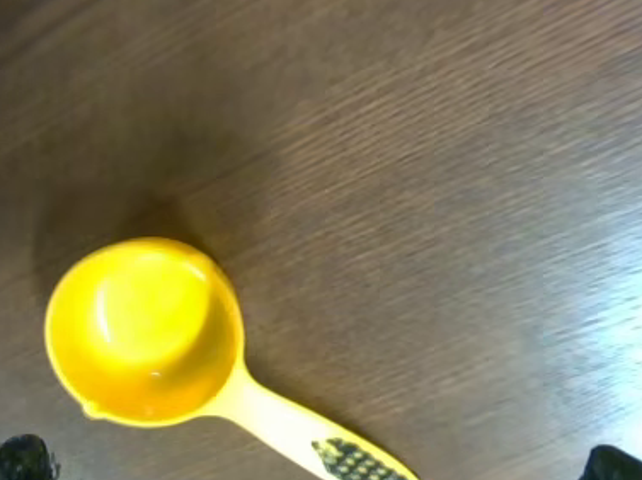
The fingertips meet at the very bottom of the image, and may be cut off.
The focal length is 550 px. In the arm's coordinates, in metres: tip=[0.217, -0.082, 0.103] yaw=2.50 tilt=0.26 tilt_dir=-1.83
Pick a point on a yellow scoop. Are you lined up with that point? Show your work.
Yellow scoop: pixel (145, 337)
Spot straight below the gripper: (352, 303)
Gap right in the picture ≈ -0.077 m
Gap up in the picture ≈ -0.012 m
Picture right, in the arm's axes = (cos(yaw), sin(yaw)) = (cos(2.50), sin(2.50)) = (-0.801, 0.598)
Picture up, in the arm's axes = (-sin(yaw), cos(yaw)) = (-0.598, -0.801)
Move = gap right * picture right + gap up * picture up = -0.077 * (-0.801, 0.598) + (-0.012) * (-0.598, -0.801) = (0.069, -0.036) m
Goal = tip + move = (0.217, -0.082) + (0.069, -0.036) = (0.286, -0.118) m
Length of the move = sqrt(0.069^2 + (-0.036)^2) = 0.078 m
Lined up (within 0.02 m)? 0.078 >= 0.02, so no
